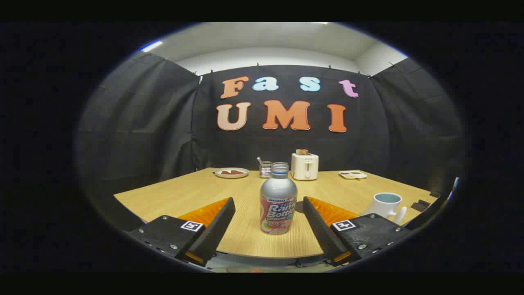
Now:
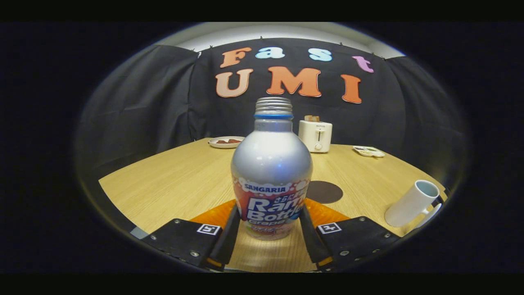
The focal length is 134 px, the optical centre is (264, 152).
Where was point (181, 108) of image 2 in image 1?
[184, 137]
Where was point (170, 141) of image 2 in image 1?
[174, 168]
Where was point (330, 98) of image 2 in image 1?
[318, 130]
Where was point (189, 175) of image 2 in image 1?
[206, 199]
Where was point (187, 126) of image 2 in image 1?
[190, 155]
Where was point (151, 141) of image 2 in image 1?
[156, 166]
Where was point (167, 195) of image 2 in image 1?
hidden
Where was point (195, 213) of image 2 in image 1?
hidden
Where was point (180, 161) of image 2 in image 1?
[193, 187]
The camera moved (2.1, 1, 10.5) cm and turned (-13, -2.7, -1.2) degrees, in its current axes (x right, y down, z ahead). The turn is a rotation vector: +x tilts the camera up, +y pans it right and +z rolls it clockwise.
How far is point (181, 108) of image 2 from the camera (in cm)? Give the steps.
In image 1: (184, 137)
Lens distortion: too large to triangulate
Depth by eye ≈ 76.5 cm
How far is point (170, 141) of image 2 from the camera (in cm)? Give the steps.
In image 1: (174, 168)
Lens distortion: too large to triangulate
Depth by eye ≈ 76.4 cm
